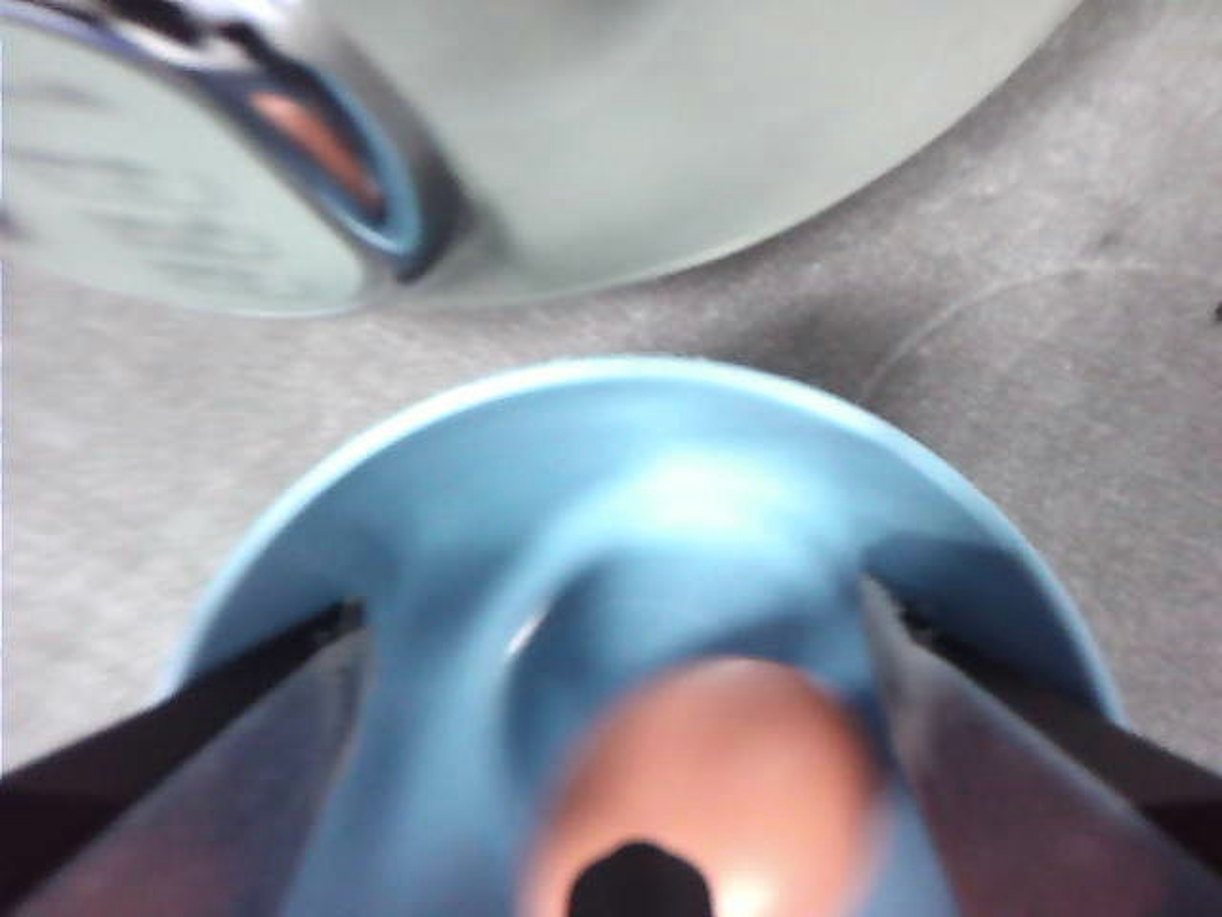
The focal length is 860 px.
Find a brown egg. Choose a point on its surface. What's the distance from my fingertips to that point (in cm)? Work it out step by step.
Where the fingertips would meet: pixel (625, 622), depth ≈ 13.4 cm
Brown egg: pixel (732, 765), depth ≈ 11.6 cm
Ahead = object depth − fingertip depth = 11.6 − 13.4 = -1.8 cm
Right of the fingertips ≈ 1.4 cm
Down from the fingertips ≈ 1.6 cm
Distance = √(ahead² + right² + down²) = √((-1.8)² + 1.4² + 1.6²) = 2.8 cm
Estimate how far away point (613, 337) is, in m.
0.157
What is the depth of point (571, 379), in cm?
10.0
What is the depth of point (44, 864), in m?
0.067
